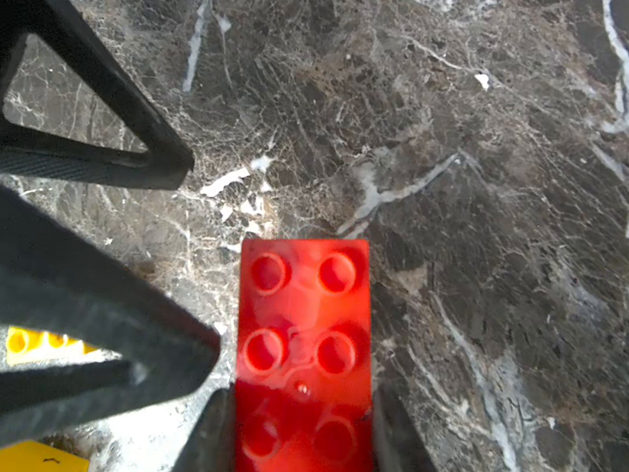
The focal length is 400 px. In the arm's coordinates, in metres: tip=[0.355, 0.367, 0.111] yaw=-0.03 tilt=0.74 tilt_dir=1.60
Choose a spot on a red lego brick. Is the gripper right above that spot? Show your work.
Red lego brick: at (303, 388)
Where the gripper would land: (298, 407)
Offset right in the image ≈ 0.002 m
Offset up in the image ≈ 0.005 m
Image right, in the arm's axes = (cos(yaw), sin(yaw)) = (cos(-0.03), sin(-0.03)) = (1.000, -0.030)
Image up, in the arm's axes = (-sin(yaw), cos(yaw)) = (0.030, 1.000)
Move = offset right × image right + offset up × image up = 0.002 × (1.000, -0.030) + 0.005 × (0.030, 1.000) = (0.002, 0.005) m
Goal = tip + move = (0.355, 0.367) + (0.002, 0.005) = (0.357, 0.372) m
Length of the move = √(0.002² + 0.005²) = 0.005 m
Lined up (within 0.02 m)? 0.005 < 0.02, so yes
